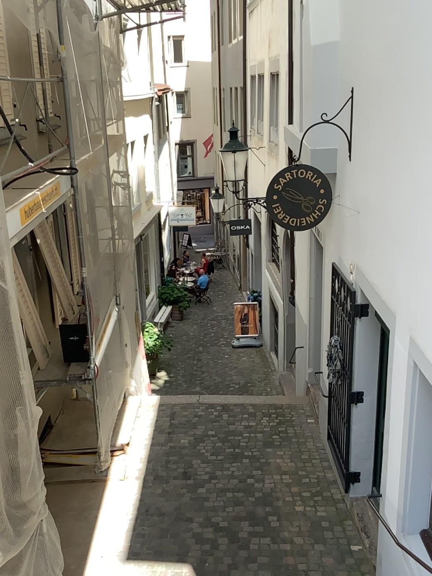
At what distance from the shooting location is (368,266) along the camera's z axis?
16.4 feet

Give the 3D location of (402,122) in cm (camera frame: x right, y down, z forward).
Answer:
(112, -99, 395)

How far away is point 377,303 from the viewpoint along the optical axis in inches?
191

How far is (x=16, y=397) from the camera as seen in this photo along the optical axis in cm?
378

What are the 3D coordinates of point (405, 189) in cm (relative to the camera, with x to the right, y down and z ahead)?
(113, -58, 390)

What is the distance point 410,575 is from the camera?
4116 millimetres

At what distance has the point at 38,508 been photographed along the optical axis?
4318mm

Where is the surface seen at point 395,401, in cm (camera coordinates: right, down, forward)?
(126, 79, 450)

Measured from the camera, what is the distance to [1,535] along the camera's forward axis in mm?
3329

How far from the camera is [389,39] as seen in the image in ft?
13.8

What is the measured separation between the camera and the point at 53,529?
4.54 m

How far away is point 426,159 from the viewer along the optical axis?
138 inches
